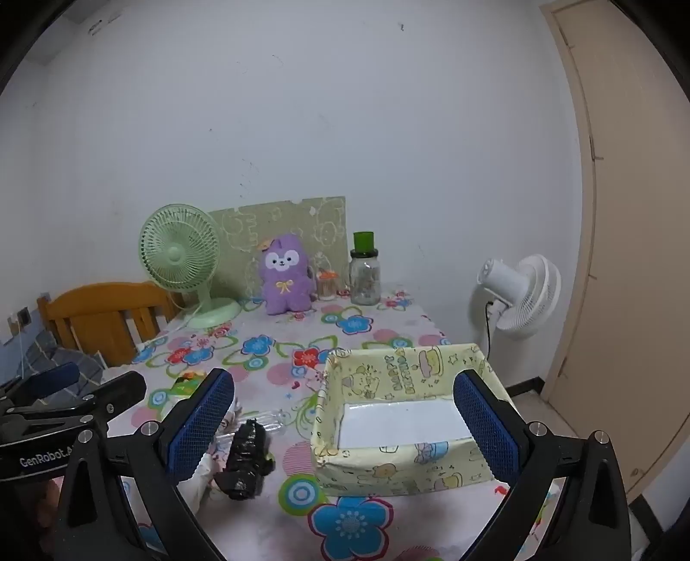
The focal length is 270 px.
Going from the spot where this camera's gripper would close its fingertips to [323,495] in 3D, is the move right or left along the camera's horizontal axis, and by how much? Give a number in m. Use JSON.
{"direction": "left", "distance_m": 0.022}

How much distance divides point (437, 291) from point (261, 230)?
596 millimetres

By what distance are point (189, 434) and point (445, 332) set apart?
960mm

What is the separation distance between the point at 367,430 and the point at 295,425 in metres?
0.099

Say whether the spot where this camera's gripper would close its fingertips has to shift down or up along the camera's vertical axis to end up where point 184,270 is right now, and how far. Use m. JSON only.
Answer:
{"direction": "up", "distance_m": 0.095}

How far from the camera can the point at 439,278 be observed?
842 millimetres

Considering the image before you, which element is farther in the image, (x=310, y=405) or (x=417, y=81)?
(x=417, y=81)

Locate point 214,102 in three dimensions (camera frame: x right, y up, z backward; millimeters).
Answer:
(-384, 575, -568)

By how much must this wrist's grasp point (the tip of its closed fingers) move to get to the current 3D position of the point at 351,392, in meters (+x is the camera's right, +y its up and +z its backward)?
(0.010, -0.092, -0.208)

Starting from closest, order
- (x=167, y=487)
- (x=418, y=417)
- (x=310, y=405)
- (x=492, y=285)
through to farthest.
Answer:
(x=167, y=487) → (x=418, y=417) → (x=310, y=405) → (x=492, y=285)

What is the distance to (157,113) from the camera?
53.8 cm

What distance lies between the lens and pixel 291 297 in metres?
0.665

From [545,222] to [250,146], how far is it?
3.590 feet

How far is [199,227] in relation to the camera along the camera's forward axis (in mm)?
515

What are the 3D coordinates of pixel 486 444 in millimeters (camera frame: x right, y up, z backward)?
(51, -52, -73)

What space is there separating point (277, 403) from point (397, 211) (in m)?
0.622

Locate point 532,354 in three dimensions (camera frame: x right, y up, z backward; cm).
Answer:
(92.7, -28.6, -103.4)

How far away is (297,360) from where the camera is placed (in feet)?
1.571

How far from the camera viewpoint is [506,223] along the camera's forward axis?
2.613ft

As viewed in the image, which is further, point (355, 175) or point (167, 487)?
point (355, 175)

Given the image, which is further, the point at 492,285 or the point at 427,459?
the point at 492,285

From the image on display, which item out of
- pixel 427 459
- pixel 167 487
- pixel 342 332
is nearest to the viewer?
pixel 167 487

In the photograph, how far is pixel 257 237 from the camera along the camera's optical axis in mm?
741

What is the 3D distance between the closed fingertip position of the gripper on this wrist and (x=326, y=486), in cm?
17.0

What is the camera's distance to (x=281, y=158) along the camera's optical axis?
66.7cm

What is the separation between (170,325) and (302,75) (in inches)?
32.25

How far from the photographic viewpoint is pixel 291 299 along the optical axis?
0.666 meters
